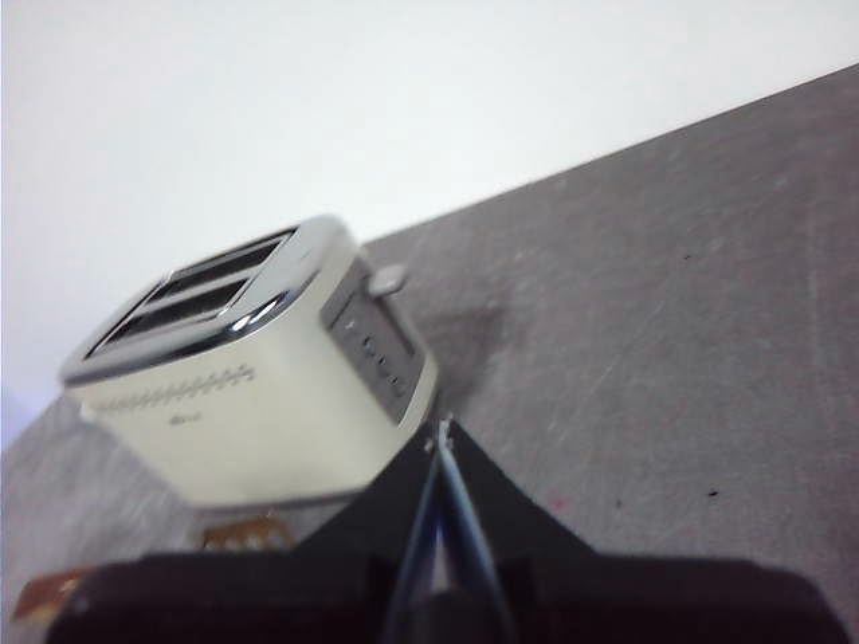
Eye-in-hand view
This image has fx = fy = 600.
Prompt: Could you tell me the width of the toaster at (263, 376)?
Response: Probably around 24.7 centimeters.

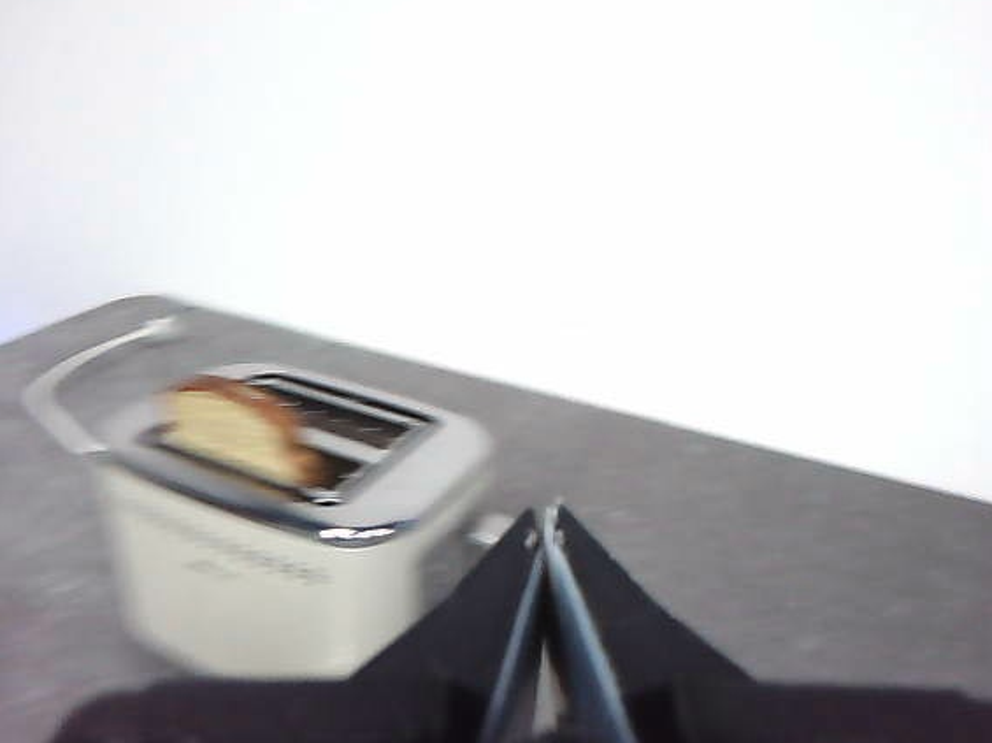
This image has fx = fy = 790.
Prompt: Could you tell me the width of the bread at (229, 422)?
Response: Probably around 5.3 centimeters.

